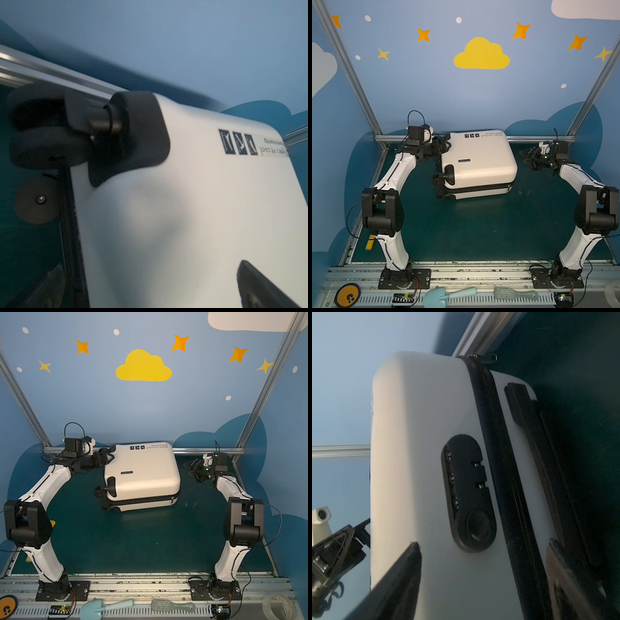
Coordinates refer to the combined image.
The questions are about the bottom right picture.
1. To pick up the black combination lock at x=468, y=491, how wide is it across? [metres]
0.033 m
